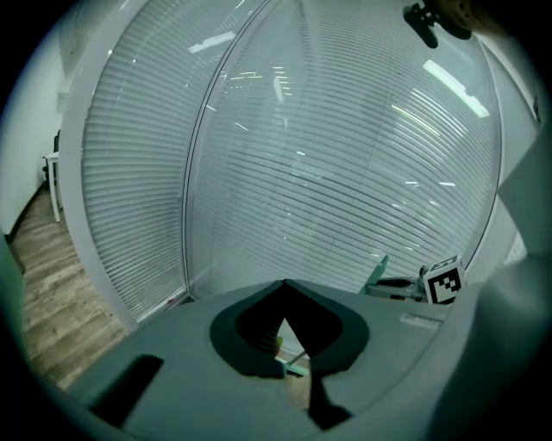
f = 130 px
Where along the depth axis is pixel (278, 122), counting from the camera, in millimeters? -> 368
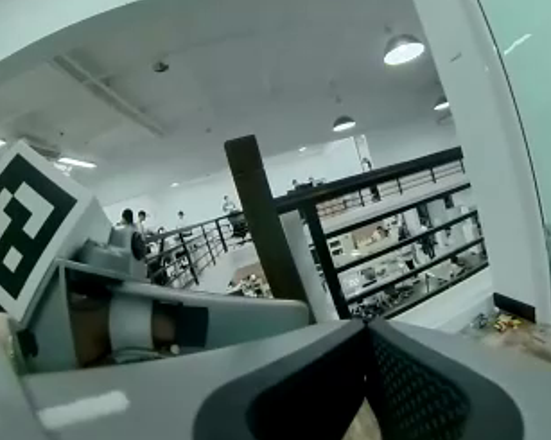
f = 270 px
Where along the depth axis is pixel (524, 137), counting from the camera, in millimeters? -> 761
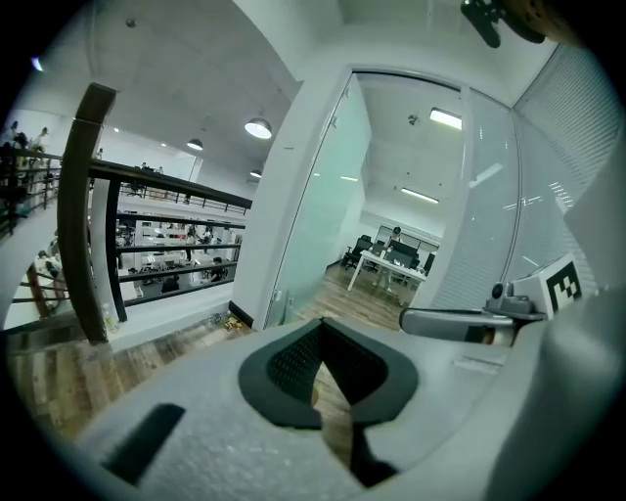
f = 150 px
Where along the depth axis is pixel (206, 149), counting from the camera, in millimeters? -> 3568
